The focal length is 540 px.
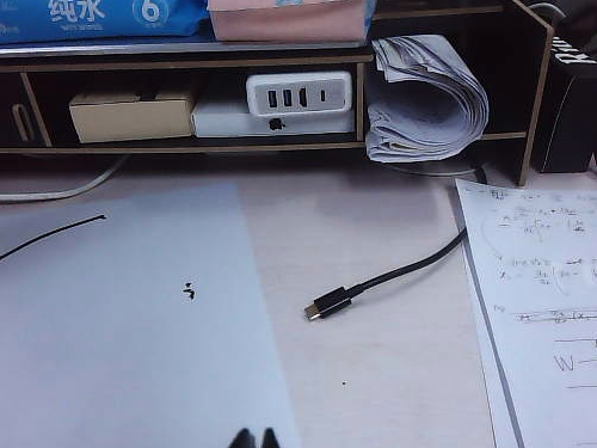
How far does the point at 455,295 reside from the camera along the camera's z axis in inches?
12.78

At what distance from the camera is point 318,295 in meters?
0.331

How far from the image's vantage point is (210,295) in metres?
0.339

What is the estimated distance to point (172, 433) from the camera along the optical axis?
257mm

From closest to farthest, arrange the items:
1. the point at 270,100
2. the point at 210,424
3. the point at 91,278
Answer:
the point at 210,424 < the point at 91,278 < the point at 270,100

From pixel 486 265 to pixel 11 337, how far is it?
0.289m

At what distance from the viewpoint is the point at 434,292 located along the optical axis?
12.91 inches

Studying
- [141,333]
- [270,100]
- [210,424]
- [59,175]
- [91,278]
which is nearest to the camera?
[210,424]

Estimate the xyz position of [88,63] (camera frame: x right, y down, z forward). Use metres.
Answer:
(-0.149, -0.114, 0.393)

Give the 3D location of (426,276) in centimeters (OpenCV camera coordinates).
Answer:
(8.1, 3.3, 34.0)

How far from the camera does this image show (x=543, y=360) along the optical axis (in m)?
0.278

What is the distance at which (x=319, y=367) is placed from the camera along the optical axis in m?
0.285

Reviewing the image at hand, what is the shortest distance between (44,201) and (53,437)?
243mm

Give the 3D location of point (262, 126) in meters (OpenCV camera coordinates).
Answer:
(-0.029, -0.077, 0.427)

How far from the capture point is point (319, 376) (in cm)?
27.9

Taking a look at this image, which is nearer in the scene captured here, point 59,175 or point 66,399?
point 66,399

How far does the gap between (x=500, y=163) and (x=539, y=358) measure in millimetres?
218

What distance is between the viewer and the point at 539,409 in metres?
0.254

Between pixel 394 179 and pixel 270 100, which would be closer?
pixel 270 100

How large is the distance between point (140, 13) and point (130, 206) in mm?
144

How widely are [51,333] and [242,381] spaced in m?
0.121

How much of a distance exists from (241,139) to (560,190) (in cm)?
25.1

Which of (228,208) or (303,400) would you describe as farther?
(228,208)
